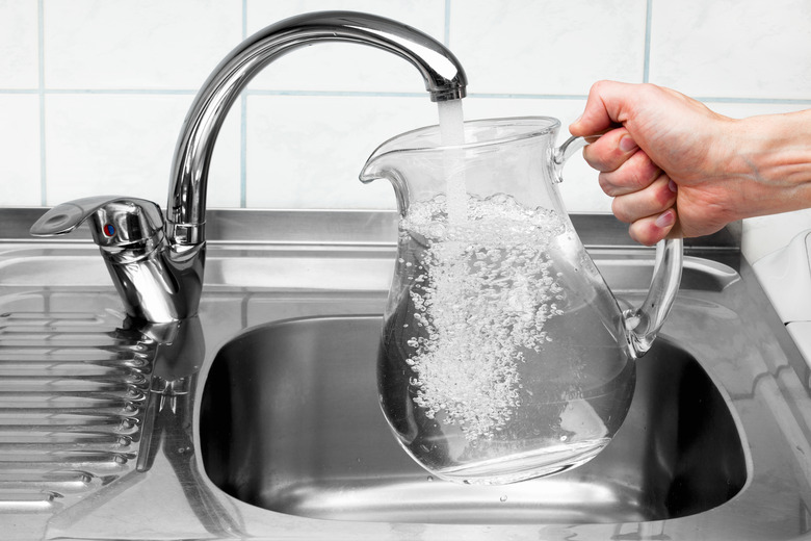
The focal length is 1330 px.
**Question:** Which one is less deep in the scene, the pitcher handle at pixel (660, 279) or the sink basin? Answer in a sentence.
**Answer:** Of the sink basin and the pitcher handle at pixel (660, 279), the one nearer the lens is the pitcher handle.

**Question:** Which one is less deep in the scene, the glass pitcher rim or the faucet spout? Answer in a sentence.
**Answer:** Of the faucet spout and the glass pitcher rim, the one nearer the lens is the glass pitcher rim.

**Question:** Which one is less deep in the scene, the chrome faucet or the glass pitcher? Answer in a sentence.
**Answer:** Of the glass pitcher and the chrome faucet, the one nearer the lens is the glass pitcher.

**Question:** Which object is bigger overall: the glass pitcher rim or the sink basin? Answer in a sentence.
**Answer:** Physically, out of the sink basin and the glass pitcher rim, the larger is the sink basin.

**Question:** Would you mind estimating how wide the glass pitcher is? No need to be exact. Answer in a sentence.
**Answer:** Side to side, the width of the glass pitcher is about 185 millimetres.

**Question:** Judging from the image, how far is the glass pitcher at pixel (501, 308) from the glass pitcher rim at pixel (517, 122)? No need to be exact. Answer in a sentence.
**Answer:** A straight line from the glass pitcher at pixel (501, 308) to the glass pitcher rim at pixel (517, 122) would be 111 millimetres long.

